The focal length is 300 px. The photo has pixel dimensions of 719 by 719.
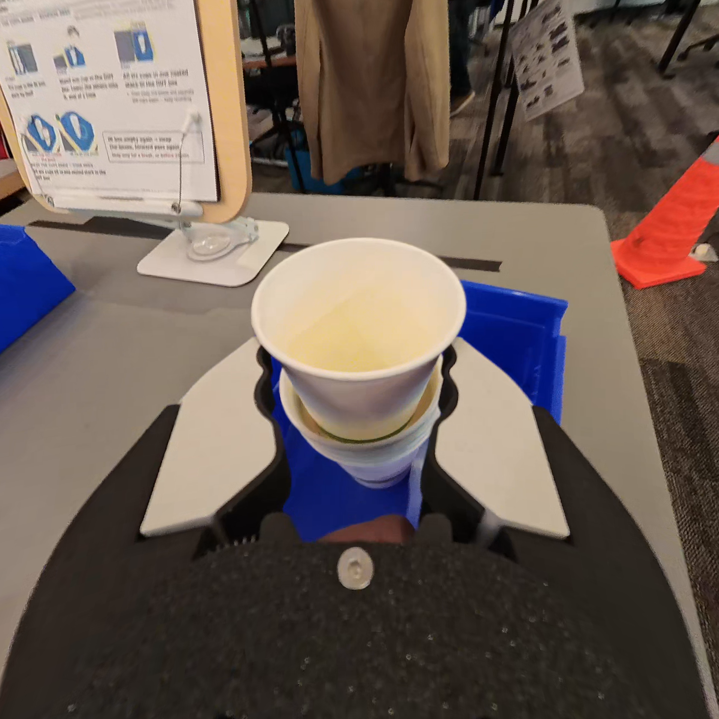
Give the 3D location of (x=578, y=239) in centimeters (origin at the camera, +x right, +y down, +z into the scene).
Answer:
(30.2, -16.5, 41.6)

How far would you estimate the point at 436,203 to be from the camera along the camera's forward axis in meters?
0.52

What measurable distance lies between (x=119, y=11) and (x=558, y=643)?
0.50m

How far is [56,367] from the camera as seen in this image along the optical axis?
15.33 inches

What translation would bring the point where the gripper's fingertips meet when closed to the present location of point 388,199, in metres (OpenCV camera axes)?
(0.052, -0.277, 0.398)

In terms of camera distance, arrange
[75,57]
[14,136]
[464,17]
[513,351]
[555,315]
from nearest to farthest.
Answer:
[555,315], [513,351], [75,57], [14,136], [464,17]

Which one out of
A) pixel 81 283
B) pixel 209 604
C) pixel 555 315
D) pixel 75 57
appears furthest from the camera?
pixel 81 283

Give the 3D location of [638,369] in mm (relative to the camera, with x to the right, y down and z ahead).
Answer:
(270, 10, 292)

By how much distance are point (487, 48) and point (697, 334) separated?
4.73 meters

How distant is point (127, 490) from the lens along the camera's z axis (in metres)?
0.06

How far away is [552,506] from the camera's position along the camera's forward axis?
6.2 centimetres

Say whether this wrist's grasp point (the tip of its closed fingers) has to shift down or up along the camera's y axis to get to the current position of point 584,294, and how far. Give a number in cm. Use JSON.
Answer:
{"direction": "up", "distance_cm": 6.7}

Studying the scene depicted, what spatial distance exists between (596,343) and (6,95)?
72.1 centimetres

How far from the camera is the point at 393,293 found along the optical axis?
6.10 inches

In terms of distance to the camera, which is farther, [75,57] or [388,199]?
[388,199]

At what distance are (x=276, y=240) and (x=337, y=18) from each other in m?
1.18

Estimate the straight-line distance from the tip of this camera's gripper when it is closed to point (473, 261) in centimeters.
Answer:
34.0

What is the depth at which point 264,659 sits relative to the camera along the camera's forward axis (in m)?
0.04

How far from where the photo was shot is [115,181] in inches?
13.68

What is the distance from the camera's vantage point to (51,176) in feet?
1.22

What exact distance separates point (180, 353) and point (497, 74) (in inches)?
66.10

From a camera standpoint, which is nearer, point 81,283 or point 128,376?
point 128,376

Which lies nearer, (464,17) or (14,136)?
(14,136)

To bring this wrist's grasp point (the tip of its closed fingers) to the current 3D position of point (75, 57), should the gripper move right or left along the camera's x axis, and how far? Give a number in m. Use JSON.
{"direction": "left", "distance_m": 0.289}

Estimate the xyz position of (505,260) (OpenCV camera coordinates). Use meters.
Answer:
(0.198, -0.134, 0.408)

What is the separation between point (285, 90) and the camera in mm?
2158

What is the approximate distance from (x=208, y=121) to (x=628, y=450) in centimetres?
48.7
